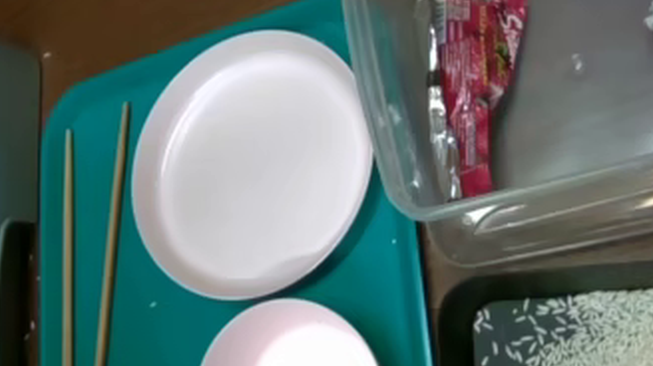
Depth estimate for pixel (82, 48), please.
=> ~0.570 meters
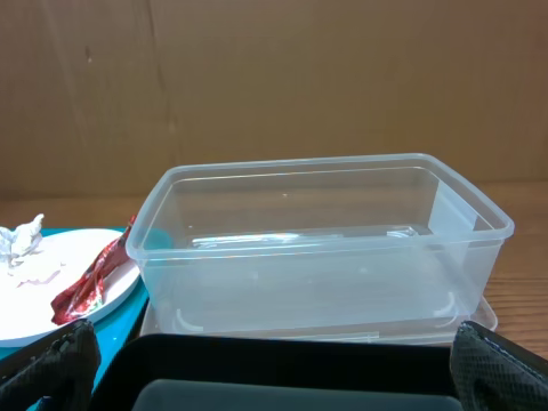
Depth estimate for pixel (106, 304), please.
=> ~0.348 meters
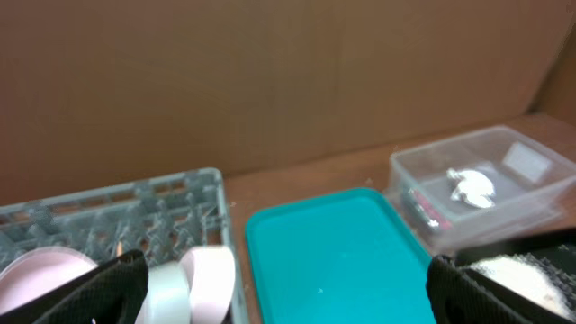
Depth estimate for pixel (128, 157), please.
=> ~0.625 meters
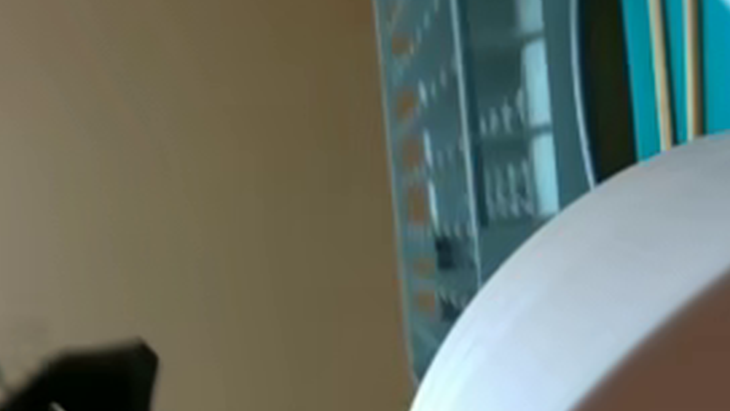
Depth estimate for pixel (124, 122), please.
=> ~1.068 meters
